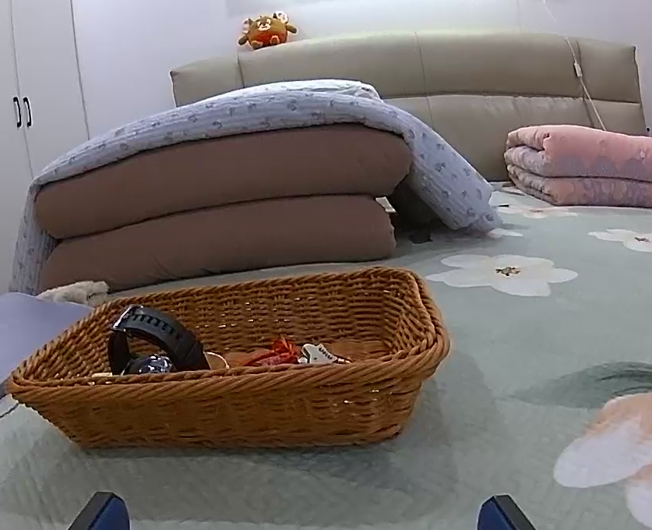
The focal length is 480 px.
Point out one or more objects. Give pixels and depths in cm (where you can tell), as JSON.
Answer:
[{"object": "red trinket", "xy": [277, 351]}, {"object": "black watch", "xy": [153, 340], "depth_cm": 26.8}, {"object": "woven wicker basket", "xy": [230, 406], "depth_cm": 25.2}]

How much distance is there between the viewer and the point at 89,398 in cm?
24.1

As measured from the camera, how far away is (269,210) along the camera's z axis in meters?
0.72

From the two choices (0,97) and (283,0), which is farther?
(283,0)

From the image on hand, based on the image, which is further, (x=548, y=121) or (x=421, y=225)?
(x=548, y=121)

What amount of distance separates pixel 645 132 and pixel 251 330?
1.92 metres

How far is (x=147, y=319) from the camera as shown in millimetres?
275

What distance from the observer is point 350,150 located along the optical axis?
2.354ft

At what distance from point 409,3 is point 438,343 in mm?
1942

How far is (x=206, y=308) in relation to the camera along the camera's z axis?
0.41 m

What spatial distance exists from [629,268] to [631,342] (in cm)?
28.2

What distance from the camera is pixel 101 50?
1.90 m

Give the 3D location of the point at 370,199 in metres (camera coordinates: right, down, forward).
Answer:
(0.070, -0.106, 0.760)

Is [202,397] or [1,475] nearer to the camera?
[202,397]

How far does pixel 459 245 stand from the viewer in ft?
2.47

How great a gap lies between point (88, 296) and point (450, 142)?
1.40 m

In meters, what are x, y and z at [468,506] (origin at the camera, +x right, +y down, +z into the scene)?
(0.071, 0.114, 0.203)

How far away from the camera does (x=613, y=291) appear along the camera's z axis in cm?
48.0
